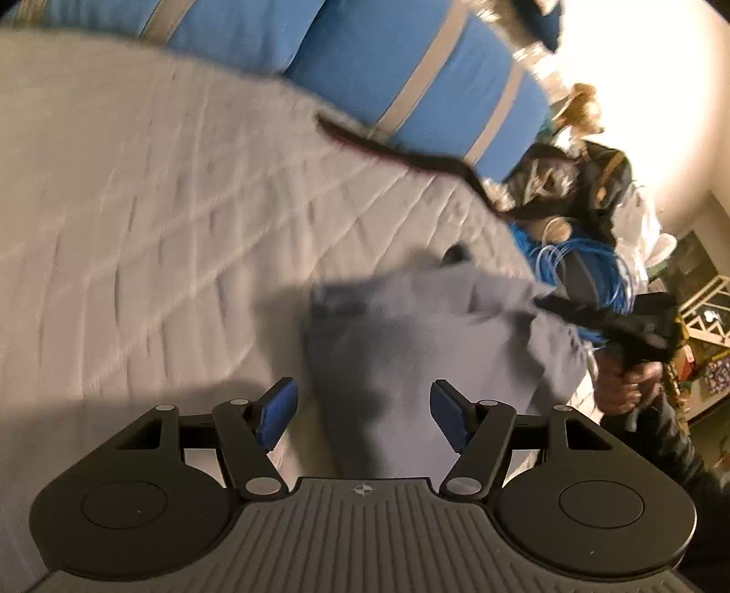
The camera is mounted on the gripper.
- camera depth of the surface at [251, 229] (cm): 21.9
- range to the surface at [585, 200] (cm): 71.9
- the surface at [593, 203] depth (from camera) (cm): 72.7
- the surface at [168, 82]–the surface at [100, 115] distance (cm): 11.1
- measured depth of the surface at [378, 186] (cm): 42.1
- the surface at [168, 82] observed depth (cm): 25.5
- the surface at [214, 433] observed depth (cm): 9.1
